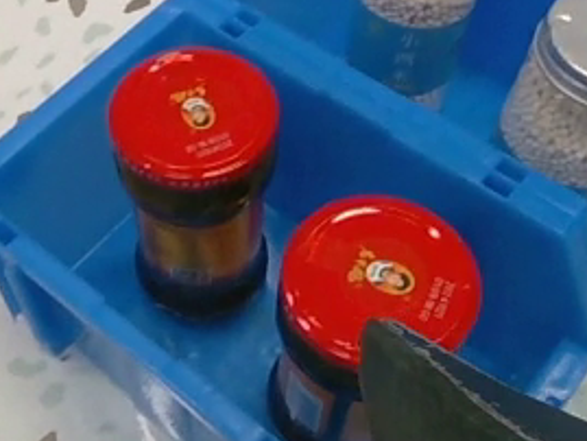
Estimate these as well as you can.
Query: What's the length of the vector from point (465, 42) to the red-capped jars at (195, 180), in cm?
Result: 25.6
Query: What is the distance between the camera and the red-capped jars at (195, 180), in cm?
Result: 31.4
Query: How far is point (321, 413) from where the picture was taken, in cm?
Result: 33.1
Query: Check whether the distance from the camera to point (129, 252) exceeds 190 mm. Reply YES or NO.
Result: YES
